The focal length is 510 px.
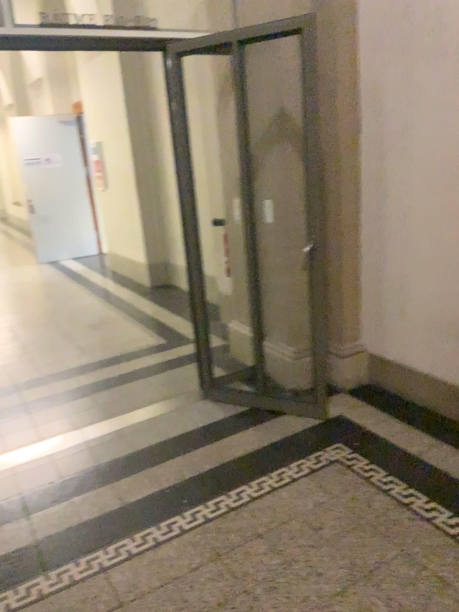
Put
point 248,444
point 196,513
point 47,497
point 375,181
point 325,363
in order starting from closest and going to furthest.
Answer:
point 196,513 < point 47,497 < point 248,444 < point 375,181 < point 325,363

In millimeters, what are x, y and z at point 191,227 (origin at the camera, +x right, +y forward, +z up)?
(-218, 3021, 423)

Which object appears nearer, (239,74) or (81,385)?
(239,74)

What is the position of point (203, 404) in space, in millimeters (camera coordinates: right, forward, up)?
(-161, 3279, -667)

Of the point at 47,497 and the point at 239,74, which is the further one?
the point at 239,74

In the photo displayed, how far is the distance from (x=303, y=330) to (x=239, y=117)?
1.37m

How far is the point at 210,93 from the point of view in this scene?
4.13m

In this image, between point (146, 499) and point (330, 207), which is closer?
point (146, 499)

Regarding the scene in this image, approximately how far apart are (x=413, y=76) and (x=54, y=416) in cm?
285

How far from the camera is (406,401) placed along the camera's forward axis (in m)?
3.09

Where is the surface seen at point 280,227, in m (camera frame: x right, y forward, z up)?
(0.32, 3.22, 0.45)

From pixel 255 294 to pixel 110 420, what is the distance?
1.28m

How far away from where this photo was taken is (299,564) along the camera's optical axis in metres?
1.96

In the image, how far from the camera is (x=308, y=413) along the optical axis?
3.05 meters

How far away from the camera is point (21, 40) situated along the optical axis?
255cm

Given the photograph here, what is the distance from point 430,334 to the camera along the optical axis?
2.88 meters

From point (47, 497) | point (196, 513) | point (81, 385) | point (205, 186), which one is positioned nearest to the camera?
point (196, 513)

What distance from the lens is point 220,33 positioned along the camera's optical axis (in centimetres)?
266

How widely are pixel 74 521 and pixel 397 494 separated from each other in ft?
4.72

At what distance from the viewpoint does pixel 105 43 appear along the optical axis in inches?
107

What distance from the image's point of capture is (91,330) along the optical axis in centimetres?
486

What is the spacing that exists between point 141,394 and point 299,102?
210 cm

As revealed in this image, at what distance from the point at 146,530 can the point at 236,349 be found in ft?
5.81
